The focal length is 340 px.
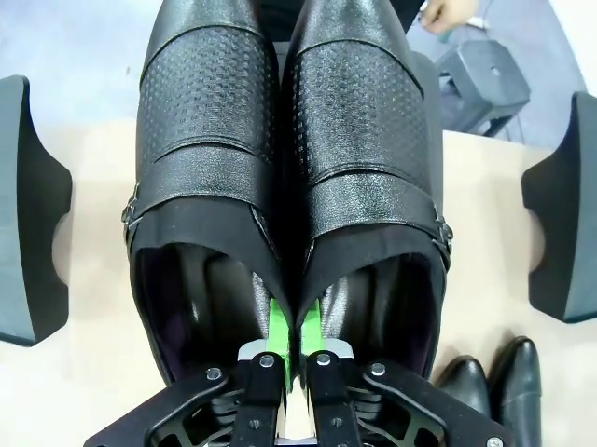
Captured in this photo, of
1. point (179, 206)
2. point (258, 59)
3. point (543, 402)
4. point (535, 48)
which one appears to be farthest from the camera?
point (535, 48)

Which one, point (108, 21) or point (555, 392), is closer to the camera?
point (555, 392)

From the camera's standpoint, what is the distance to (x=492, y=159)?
0.348 meters

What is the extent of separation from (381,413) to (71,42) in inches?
72.20

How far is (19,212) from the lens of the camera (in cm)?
22.0

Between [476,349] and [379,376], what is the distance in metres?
0.291

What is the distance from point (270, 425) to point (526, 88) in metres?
1.257

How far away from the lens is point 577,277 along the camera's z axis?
262 millimetres

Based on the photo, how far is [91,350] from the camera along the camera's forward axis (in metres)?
0.286

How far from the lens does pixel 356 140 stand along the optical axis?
0.128m

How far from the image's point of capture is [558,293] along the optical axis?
28.2 centimetres

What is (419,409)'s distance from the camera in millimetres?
80

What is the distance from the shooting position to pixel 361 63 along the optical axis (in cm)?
13.4

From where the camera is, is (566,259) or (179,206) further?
(566,259)

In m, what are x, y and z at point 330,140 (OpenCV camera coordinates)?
(0.013, -0.035, 0.131)

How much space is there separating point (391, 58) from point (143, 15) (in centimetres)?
161.2

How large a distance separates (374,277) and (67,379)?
0.342 metres

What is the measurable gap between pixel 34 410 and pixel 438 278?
436 millimetres

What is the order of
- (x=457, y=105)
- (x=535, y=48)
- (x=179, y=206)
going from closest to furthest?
(x=179, y=206)
(x=457, y=105)
(x=535, y=48)

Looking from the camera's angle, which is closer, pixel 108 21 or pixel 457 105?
pixel 457 105

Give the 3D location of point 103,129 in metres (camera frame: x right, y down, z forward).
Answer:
(-0.216, -0.110, 0.322)

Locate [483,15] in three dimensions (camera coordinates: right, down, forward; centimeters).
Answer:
(103.3, -118.7, 141.2)

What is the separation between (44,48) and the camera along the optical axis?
1175mm
